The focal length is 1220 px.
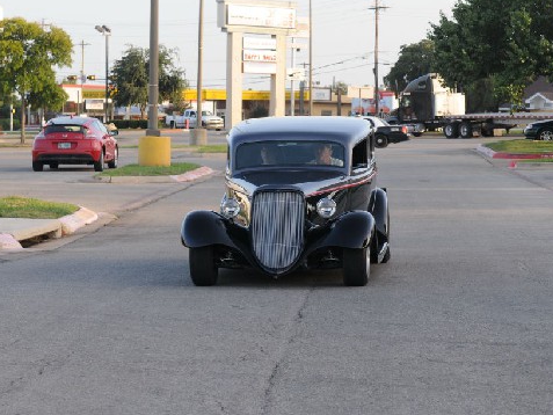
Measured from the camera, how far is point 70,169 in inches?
1468

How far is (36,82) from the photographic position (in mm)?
61241

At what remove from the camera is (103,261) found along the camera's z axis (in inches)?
589

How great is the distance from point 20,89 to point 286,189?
51.4 m

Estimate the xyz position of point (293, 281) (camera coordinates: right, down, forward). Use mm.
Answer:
(182, 771, 12808)

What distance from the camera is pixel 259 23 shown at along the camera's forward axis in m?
71.6

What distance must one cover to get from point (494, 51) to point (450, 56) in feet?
6.33

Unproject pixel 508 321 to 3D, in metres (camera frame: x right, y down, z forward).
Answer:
(1.93, 0.95, 10.14)

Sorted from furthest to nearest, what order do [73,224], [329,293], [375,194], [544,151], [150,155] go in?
[544,151], [150,155], [73,224], [375,194], [329,293]

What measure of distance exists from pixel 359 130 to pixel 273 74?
58.7 meters

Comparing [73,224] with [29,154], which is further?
[29,154]

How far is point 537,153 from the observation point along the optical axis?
1713 inches

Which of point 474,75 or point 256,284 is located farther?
point 474,75

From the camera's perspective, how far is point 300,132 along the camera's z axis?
13.5m

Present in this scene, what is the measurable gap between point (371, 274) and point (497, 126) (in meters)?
66.5

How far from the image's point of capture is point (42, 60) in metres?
61.5

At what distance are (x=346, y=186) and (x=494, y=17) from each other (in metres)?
41.4

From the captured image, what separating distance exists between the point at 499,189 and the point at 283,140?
606 inches

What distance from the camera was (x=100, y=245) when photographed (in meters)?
17.2

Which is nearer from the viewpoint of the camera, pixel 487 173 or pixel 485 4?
pixel 487 173

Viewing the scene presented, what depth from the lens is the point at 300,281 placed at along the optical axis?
12.8 metres

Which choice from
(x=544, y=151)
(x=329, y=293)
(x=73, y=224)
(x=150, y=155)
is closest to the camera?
(x=329, y=293)

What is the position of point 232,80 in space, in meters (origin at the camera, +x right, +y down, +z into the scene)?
(-2.56, -7.39, 71.16)
